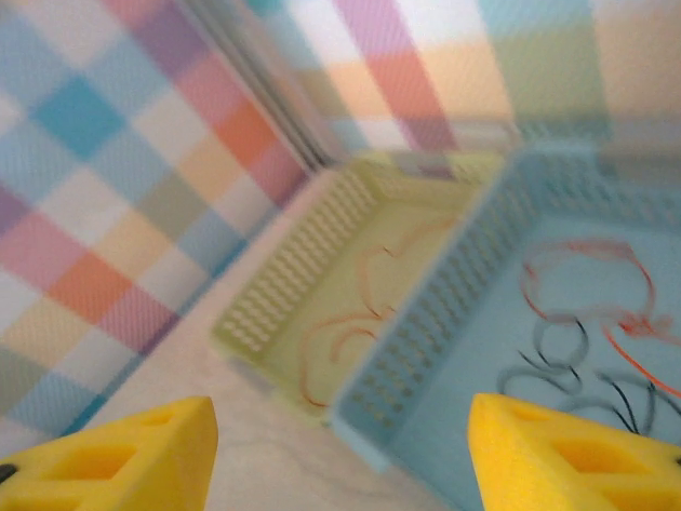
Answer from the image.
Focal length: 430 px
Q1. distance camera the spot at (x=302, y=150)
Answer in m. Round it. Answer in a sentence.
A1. Relative to the camera, the spot at (x=302, y=150) sits at a depth of 0.78 m.

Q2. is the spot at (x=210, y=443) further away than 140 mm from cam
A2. No

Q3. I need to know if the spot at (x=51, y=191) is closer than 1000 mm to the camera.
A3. Yes

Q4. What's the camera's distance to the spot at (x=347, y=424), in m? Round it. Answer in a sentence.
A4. Looking through the camera, the spot at (x=347, y=424) is about 0.29 m away.

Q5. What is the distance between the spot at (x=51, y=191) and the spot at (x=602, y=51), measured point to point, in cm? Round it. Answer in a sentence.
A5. Between the spot at (x=51, y=191) and the spot at (x=602, y=51), the distance is 65 cm.

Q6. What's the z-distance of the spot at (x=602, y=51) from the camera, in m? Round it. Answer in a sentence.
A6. From the lens, the spot at (x=602, y=51) is about 0.32 m away.

